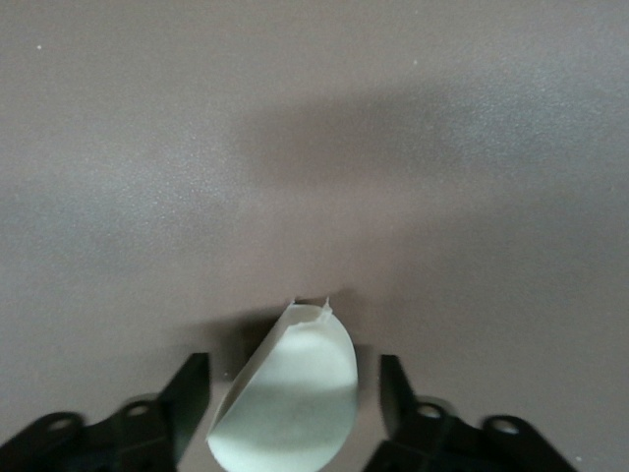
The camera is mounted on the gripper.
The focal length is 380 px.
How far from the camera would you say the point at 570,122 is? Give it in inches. 5.7 in
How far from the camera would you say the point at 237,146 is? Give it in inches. 5.7 in
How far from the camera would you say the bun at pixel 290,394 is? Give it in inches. 5.3 in
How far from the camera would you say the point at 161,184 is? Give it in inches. 5.8 in
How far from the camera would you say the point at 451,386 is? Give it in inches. 6.6 in
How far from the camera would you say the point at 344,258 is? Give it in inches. 6.1 in
